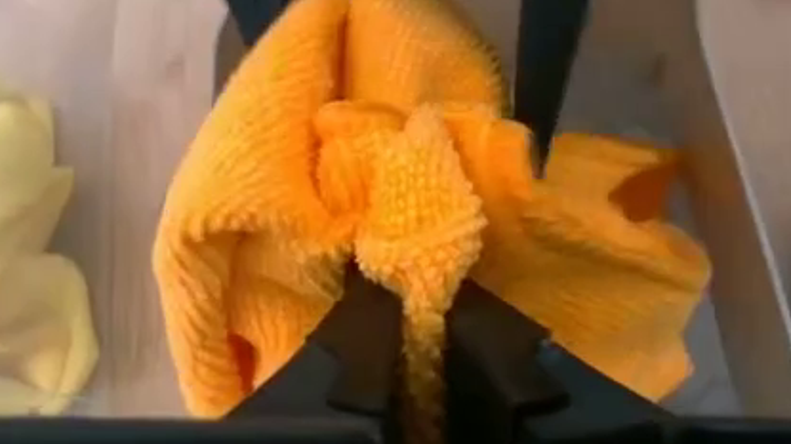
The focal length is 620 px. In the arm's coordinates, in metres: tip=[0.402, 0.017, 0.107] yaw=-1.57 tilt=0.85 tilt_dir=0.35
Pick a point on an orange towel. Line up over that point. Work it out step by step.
Orange towel: pixel (359, 159)
Spot straight below the gripper: (512, 383)
Gap right in the picture ≈ -0.004 m
Gap up in the picture ≈ 0.022 m
Picture right, in the arm's axes = (cos(yaw), sin(yaw)) = (cos(-1.57), sin(-1.57)) = (0.001, -1.000)
Picture up, in the arm's axes = (-sin(yaw), cos(yaw)) = (1.000, 0.001)
Move = gap right × picture right + gap up × picture up = -0.004 × (0.001, -1.000) + 0.022 × (1.000, 0.001) = (0.022, 0.004) m
Goal = tip + move = (0.402, 0.017) + (0.022, 0.004) = (0.424, 0.021) m
Distance to move = √(0.022² + 0.004²) = 0.022 m
Lined up before the move (within 0.02 m)? 0.022 ≥ 0.02, so no
